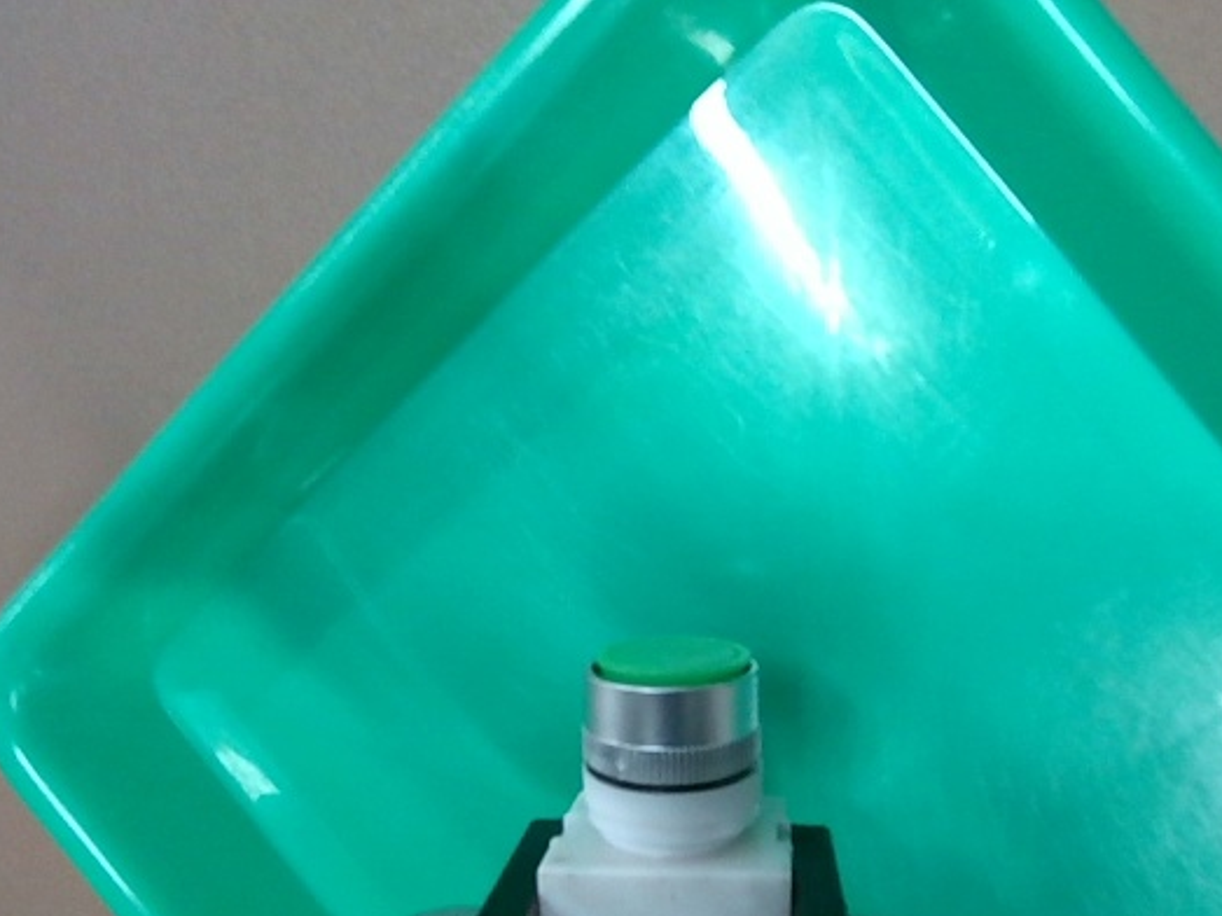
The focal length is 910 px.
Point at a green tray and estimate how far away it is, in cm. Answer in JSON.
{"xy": [863, 342], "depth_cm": 16.7}
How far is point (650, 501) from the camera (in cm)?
18.0
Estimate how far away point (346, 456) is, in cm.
19.1
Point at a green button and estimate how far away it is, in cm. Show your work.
Location: (657, 662)
Edge pixels: (596, 661), (751, 661)
Span in the image = 751 - 596 = 155 px
Physical span ≈ 2.4 cm
Depth = focal length × physical span / span in the image = 910 × 2.4 / 155 = 14.1 cm
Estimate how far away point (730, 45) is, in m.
0.160
